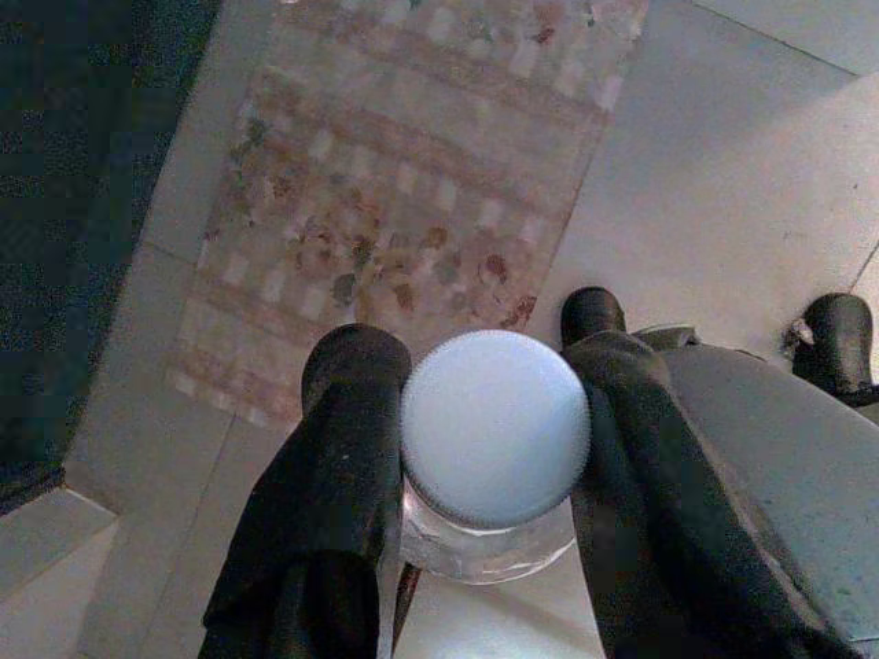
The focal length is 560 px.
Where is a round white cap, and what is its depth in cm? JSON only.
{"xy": [493, 424], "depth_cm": 8.0}
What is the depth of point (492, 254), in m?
0.637
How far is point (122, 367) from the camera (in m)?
0.710
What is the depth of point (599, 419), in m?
0.079
